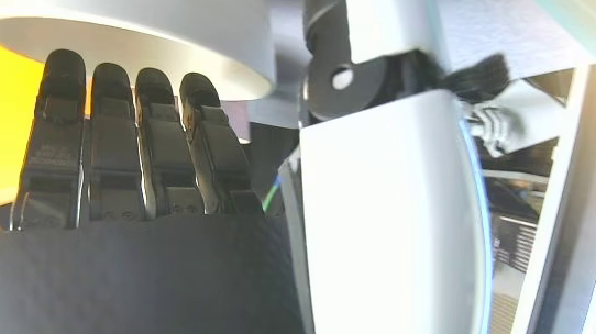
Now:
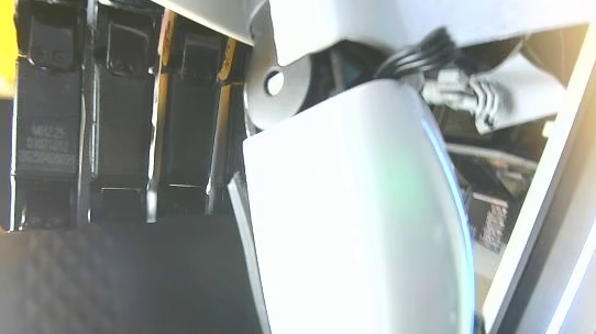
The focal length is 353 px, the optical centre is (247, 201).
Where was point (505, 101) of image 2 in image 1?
[514, 125]
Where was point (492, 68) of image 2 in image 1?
[495, 95]
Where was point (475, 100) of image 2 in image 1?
[482, 127]
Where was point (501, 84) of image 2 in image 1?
[509, 108]
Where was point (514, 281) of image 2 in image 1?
[531, 322]
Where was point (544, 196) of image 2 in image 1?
[551, 231]
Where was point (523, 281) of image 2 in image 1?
[541, 322]
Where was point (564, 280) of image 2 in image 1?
[581, 320]
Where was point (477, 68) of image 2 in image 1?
[480, 96]
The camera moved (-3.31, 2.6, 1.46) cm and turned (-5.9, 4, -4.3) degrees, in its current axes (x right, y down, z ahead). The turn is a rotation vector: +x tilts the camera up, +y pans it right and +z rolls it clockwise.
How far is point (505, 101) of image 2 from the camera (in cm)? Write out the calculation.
Match in image 1: (514, 125)
Lens distortion: too large to triangulate
Depth by eye ≈ 97.0 cm
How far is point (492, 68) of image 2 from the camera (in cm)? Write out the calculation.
Match in image 1: (495, 95)
Lens distortion: too large to triangulate
Depth by eye ≈ 89.3 cm
